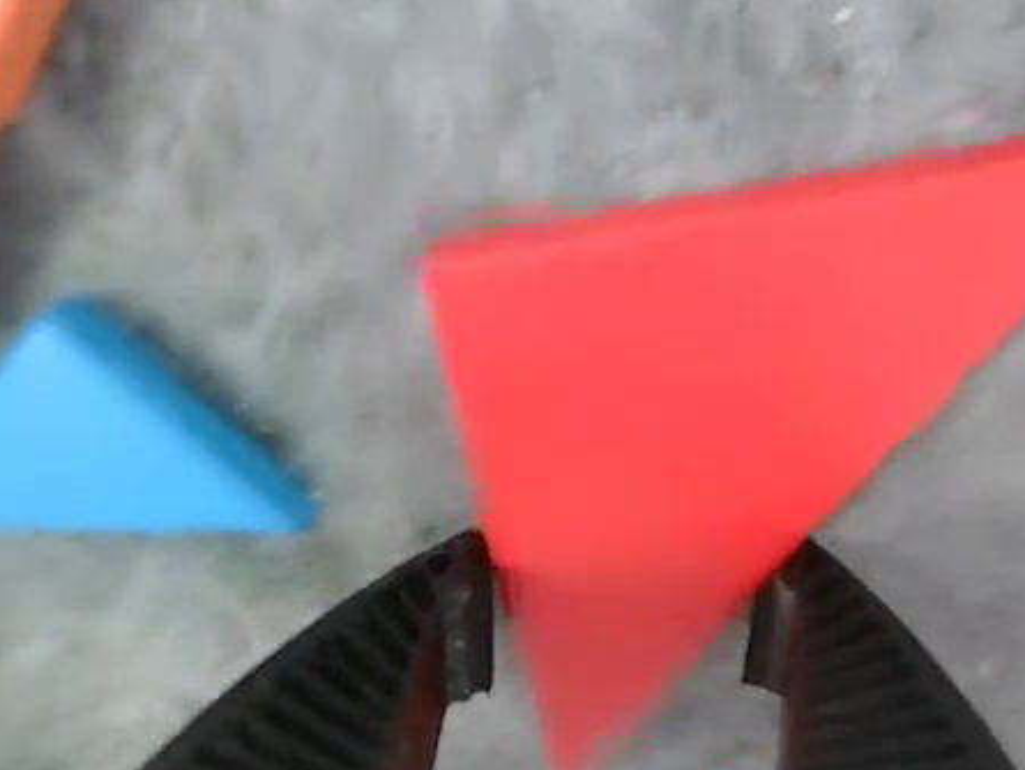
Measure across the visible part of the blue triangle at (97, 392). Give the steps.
Real size: about 2.5 cm
Edge pixels: (97, 303), (97, 531)
Size in pixels = 531 - 303 = 228 px
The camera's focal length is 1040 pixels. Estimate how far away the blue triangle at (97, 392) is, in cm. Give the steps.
Depth = focal length * real size / size in pixels = 1040 * 2.5 / 228 = 11.4 cm
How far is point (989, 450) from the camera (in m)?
0.115
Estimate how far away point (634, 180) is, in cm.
10.3
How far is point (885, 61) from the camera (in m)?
0.097
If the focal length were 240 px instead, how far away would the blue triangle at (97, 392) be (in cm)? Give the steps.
Depth = focal length * real size / size in pixels = 240 * 2.5 / 228 = 2.6 cm
